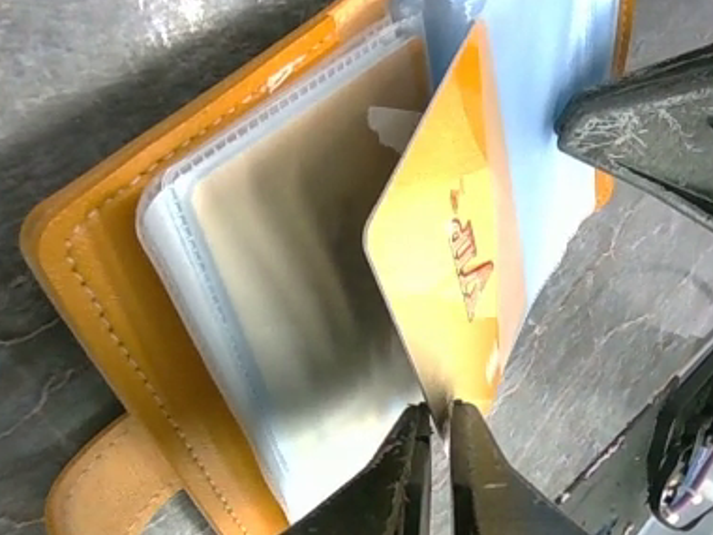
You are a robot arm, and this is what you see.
How far away does point [2, 366] sit from the point where this was shot? Reply in plain English.
It's about 10.5 cm away.
Would you say point [612, 145] lies more than 10 cm from where the camera is?
yes
Need depth of point [192, 286] from the camera. Reply in plain English.
I'd say 10.7 cm.
